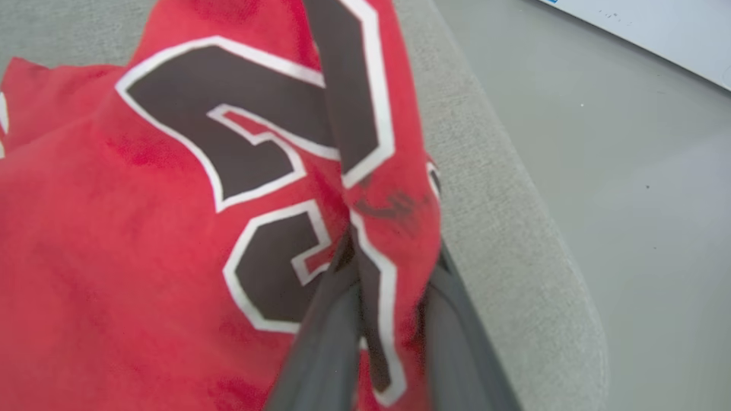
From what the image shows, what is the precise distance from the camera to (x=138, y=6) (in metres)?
0.183

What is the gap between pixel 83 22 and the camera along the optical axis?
0.176 metres

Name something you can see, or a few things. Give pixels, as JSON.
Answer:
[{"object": "folded garment", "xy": [93, 266]}]

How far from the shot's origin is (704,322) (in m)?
0.568

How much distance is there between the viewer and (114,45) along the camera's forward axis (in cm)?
17.5

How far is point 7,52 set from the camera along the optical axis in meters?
0.166

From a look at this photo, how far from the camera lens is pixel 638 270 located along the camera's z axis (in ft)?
1.910
